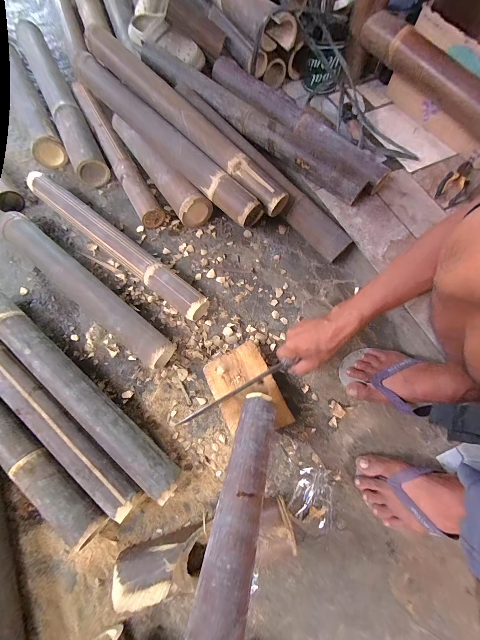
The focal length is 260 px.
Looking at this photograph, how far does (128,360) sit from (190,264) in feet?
0.83

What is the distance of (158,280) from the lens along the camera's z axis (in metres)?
0.54

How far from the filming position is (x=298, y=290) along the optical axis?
59.7 cm

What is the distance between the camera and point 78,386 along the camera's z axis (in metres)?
0.47

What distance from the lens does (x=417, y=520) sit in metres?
0.42

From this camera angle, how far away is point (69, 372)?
1.599 feet

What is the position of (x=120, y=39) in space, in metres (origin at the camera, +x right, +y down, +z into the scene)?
(-0.362, -0.854, 0.802)

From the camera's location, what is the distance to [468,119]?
1.809 ft

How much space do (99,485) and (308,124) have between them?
0.85 meters

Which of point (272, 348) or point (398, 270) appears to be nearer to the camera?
point (398, 270)

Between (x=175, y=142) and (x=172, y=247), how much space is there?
221 millimetres

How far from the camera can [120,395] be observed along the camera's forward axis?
0.52 metres

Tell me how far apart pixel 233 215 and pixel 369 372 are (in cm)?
41.6

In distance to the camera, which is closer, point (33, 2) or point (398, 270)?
point (398, 270)

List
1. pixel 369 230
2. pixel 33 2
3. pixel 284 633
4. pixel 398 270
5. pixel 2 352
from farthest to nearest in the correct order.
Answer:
pixel 33 2
pixel 369 230
pixel 2 352
pixel 284 633
pixel 398 270

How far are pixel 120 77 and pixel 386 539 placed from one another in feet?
3.55

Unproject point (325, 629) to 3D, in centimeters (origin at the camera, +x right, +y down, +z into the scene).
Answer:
(13.8, 50.0, 42.6)

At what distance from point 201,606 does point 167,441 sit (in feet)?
0.87

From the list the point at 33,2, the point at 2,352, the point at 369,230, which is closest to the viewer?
the point at 2,352

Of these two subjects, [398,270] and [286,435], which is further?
[286,435]

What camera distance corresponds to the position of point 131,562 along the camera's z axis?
1.331 ft

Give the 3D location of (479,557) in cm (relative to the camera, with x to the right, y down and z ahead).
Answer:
(19.5, 19.3, 21.3)

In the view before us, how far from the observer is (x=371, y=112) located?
71.5 centimetres
